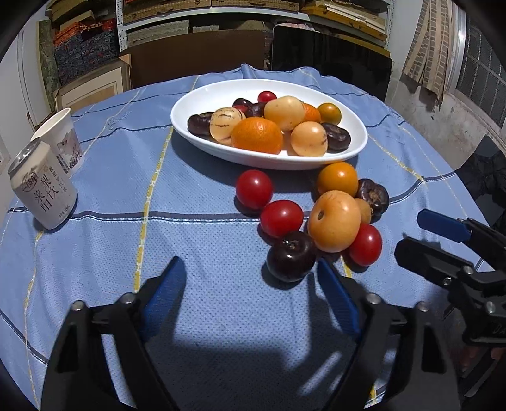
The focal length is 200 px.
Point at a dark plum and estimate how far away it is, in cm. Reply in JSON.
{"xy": [291, 259], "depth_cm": 10.7}
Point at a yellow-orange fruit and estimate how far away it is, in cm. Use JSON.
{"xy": [334, 221], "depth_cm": 11.8}
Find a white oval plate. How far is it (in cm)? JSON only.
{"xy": [202, 104], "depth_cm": 25.6}
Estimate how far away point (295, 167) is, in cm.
16.2
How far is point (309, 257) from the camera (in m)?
0.110
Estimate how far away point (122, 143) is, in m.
0.223
